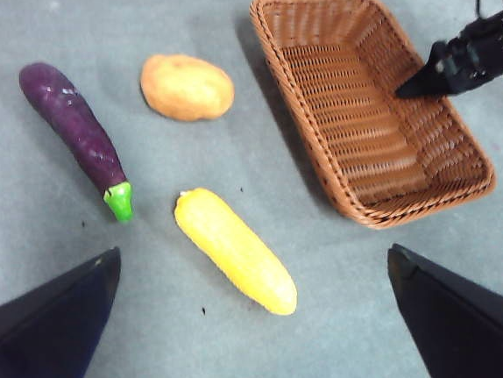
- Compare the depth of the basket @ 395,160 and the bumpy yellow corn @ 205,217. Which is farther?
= basket
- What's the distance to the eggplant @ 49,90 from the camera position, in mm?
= 344
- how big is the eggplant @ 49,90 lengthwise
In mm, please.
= 152
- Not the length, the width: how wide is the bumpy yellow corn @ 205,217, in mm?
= 40
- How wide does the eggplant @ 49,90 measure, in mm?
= 32
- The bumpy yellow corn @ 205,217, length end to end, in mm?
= 136
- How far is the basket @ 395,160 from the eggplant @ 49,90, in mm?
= 365
